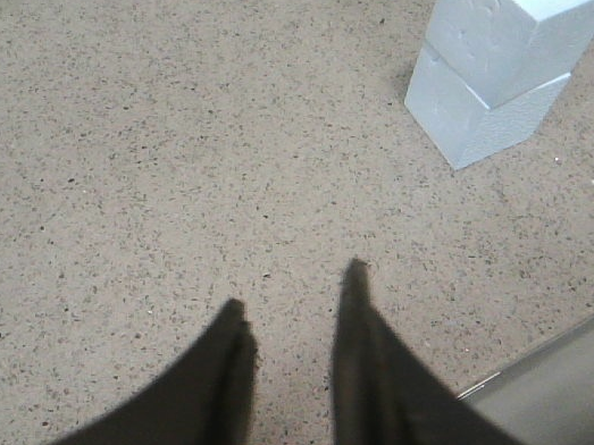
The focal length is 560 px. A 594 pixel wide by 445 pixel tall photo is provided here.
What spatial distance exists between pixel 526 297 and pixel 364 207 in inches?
4.06

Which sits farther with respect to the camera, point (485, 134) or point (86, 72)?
point (86, 72)

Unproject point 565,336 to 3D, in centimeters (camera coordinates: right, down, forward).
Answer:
(14.5, 6.1, 30.2)

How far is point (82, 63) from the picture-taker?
0.38 m

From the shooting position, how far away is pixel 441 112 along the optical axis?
1.094ft

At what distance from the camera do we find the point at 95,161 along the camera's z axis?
338mm

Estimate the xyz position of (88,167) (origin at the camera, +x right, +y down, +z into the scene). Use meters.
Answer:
(-0.125, -0.033, 0.336)

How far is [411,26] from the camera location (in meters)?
0.41

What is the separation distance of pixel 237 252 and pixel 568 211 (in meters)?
0.20

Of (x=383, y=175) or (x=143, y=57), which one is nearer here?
(x=383, y=175)

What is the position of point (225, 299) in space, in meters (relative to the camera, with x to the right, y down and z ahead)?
(-0.038, 0.041, 0.300)

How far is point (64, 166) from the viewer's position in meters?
0.34

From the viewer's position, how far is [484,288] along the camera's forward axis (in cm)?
31.0

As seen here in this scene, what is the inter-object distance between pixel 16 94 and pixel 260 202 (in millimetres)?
175

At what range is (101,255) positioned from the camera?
30.8 cm

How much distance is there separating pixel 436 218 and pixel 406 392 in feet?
0.85

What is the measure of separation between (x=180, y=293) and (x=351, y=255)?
0.10m

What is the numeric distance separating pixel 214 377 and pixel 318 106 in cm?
30.0

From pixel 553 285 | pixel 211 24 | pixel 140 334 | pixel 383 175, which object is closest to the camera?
pixel 140 334

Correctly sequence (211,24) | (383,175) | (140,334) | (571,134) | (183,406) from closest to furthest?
(183,406) → (140,334) → (383,175) → (571,134) → (211,24)

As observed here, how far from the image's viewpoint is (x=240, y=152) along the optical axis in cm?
34.6

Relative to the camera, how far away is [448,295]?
0.31 metres

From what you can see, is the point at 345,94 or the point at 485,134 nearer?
the point at 485,134
